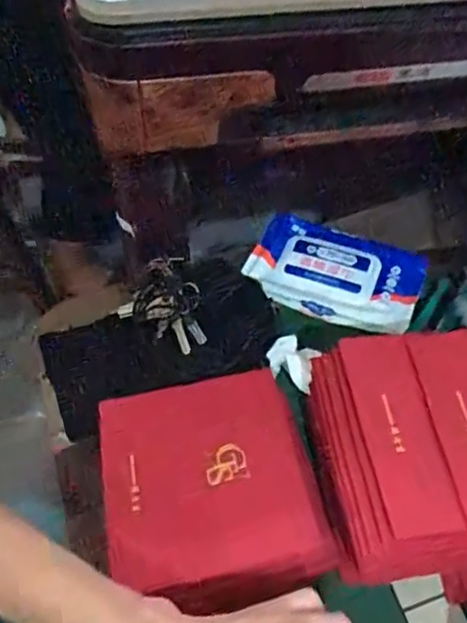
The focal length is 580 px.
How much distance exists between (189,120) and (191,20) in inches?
3.41

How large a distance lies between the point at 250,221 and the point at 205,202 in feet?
0.164

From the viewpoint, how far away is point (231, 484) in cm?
42.3

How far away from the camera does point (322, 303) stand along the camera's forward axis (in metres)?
0.541

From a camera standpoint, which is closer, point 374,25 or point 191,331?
point 374,25

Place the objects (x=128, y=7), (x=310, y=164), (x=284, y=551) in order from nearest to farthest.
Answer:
(x=128, y=7) < (x=284, y=551) < (x=310, y=164)

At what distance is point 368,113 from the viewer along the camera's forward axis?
0.478m

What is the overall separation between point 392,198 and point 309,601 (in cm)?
35.3

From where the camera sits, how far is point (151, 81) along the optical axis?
15.98 inches

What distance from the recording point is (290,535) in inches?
16.17

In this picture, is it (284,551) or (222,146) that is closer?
(284,551)

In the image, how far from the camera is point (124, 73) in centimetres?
39.8

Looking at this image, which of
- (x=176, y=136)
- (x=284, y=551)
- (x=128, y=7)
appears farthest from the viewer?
(x=176, y=136)

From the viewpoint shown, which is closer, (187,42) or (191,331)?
(187,42)

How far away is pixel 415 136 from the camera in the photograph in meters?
0.500

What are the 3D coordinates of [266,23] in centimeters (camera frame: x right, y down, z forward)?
(2.3, -20.3, 39.1)

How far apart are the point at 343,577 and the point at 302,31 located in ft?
1.279

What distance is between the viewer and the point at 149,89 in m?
0.413

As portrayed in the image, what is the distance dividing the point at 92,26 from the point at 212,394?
0.279 m

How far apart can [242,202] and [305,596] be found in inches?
13.08

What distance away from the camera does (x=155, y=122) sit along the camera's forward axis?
44.9 cm

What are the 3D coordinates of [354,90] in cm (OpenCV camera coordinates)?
(9.9, -18.0, 45.5)

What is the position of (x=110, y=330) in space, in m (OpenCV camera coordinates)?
(-0.109, 0.016, 0.515)
